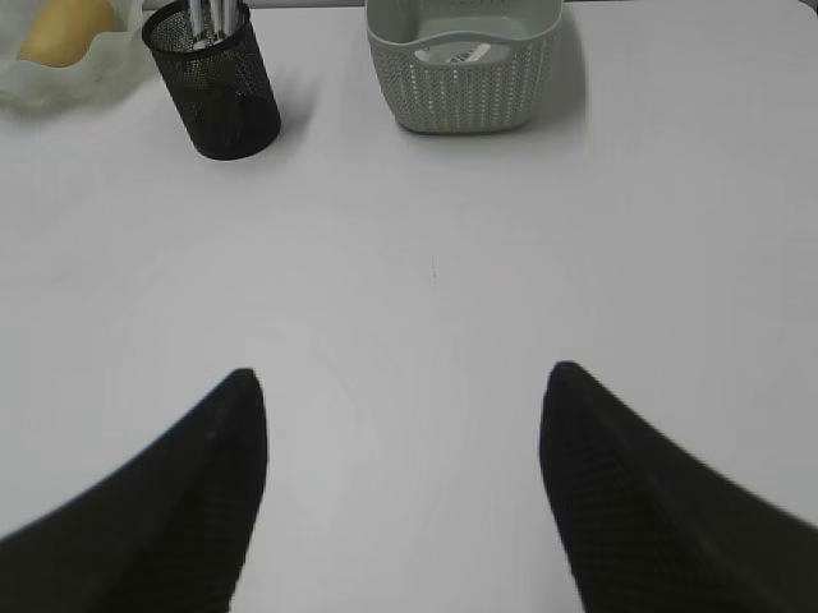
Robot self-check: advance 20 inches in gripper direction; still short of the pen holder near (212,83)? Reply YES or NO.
NO

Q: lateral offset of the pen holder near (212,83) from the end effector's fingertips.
left: 13.4 centimetres

